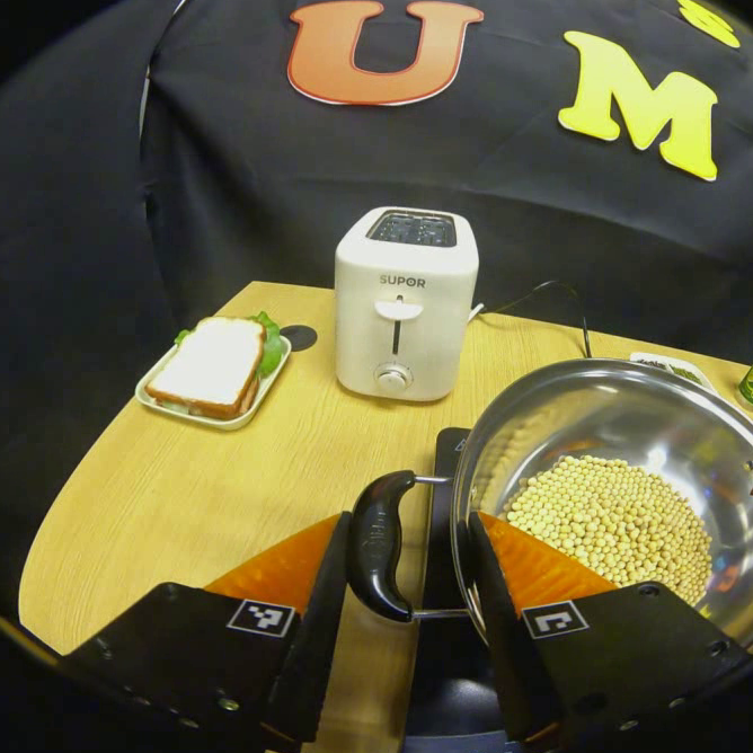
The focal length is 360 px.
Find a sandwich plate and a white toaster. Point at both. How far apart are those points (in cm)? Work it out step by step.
Sandwich plate: at (150, 402), depth ≈ 30.8 cm
White toaster: at (406, 258), depth ≈ 26.9 cm
Gap across the image ≈ 31.2 cm
Depth gap = 30.8 - 26.9 = 3.9 cm
Straight-line distance = sqrt(gap across the image^2 + depth gap^2) = sqrt(31.2^2 + 3.9^2) = 31.4 cm
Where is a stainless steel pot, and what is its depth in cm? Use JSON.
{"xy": [607, 408], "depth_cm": 26.4}
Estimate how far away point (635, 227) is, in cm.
53.4
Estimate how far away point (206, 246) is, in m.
0.544
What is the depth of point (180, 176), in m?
0.442
